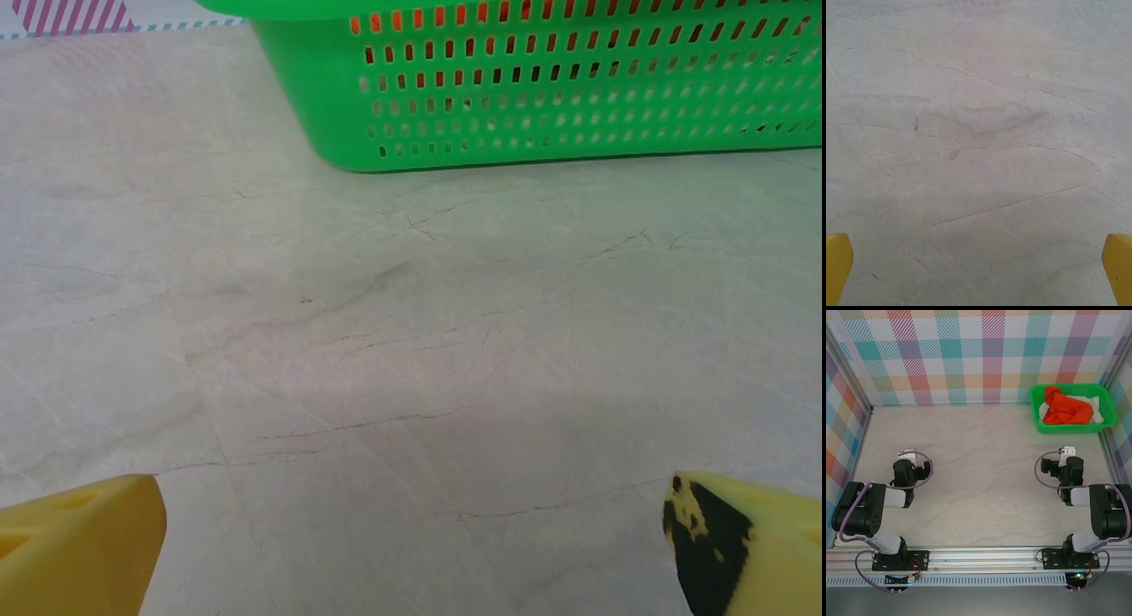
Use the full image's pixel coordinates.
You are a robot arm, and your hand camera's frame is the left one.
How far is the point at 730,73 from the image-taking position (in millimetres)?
195

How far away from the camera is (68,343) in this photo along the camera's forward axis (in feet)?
0.643

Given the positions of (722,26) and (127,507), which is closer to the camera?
(127,507)

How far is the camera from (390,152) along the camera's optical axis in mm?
226

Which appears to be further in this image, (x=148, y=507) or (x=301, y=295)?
(x=301, y=295)

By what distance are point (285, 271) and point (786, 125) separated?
0.228m

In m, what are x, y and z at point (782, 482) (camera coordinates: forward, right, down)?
(0.149, 0.112, 0.052)

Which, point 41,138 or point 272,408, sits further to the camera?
point 41,138

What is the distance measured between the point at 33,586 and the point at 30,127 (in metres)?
0.322

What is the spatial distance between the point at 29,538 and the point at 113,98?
31.8 centimetres

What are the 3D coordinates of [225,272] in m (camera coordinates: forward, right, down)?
(0.214, -0.076, -0.016)

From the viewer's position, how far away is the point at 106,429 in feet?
0.565

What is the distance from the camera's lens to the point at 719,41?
0.183 metres

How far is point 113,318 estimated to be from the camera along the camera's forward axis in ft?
0.662

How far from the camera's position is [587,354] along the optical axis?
17.9 cm

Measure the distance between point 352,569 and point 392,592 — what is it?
13mm

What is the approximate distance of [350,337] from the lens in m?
0.190
